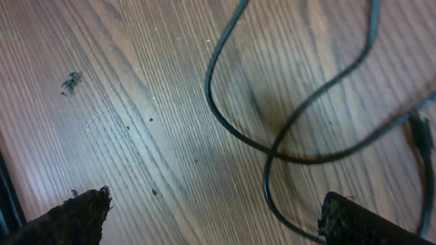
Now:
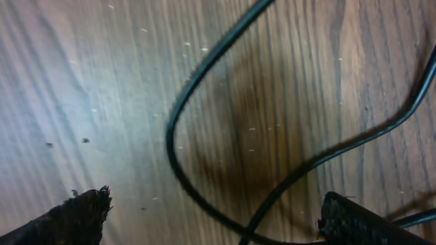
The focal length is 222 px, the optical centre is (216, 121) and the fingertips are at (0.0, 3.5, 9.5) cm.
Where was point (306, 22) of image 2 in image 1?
[283, 9]
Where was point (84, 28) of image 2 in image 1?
[140, 46]
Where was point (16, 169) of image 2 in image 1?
[108, 150]
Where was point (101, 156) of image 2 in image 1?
[162, 128]
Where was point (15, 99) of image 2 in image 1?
[102, 102]
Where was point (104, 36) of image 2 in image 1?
[153, 48]
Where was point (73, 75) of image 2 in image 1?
[137, 77]
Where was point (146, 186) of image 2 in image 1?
[196, 143]
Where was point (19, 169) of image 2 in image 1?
[110, 150]
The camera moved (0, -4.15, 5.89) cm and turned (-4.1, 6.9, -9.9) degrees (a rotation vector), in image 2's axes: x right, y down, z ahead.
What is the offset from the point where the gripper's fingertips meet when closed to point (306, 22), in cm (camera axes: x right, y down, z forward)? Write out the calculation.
Match in image 1: (283, 9)
Lens distortion: small
Without the rotation = (283, 9) rotated by (4.1, -6.9, 9.9) degrees = (276, 4)
Parallax in x = 276 − 306 = -30 px
Pixels from centre = 276 − 216 = 60 px
Depth = (focal length × move right − pixels from centre × move ahead) / parallax = (222 × 0 − 60 × 5.89) / (-30) = (0 − 353.4) / (-30) = -353.4 / (-30) = 11.8 cm
Right of the camera = (x − centre x) × depth / focal length = (306 − 216) × 11.8 / 222 = 4.8 cm
Down from the camera = (y − centre y) × depth / focal length = (22 − 121) × 11.8 / 222 = -5.3 cm
Offset = (right, down, depth) − fingertips = (4.8, -5.3, 11.8) − (0.0, 3.5, 9.5) = (4.8, -8.8, 2.3) cm
Is that point where the fingertips would close? no
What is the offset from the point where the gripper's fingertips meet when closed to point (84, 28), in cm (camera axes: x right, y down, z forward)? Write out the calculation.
Match in image 1: (140, 46)
Lens distortion: small
Without the rotation = (140, 46) rotated by (4.1, -6.9, 9.9) degrees = (123, 8)
Parallax in x = 123 − 84 = 39 px
Pixels from centre = 123 − 216 = -93 px
Depth = (focal length × move right − pixels from centre × move ahead) / parallax = (222 × 0 − (-93) × 5.89) / 39 = (0 − (-547.77)) / 39 = 547.77 / 39 = 14.0 cm
Right of the camera = (x − centre x) × depth / focal length = (84 − 216) × 14.0 / 222 = -8.3 cm
Down from the camera = (y − centre y) × depth / focal length = (28 − 121) × 14.0 / 222 = -5.9 cm
Offset = (right, down, depth) − fingertips = (-8.3, -5.9, 14.0) − (0.0, 3.5, 9.5) = (-8.3, -9.4, 4.5) cm
Is that point where the fingertips would close? no
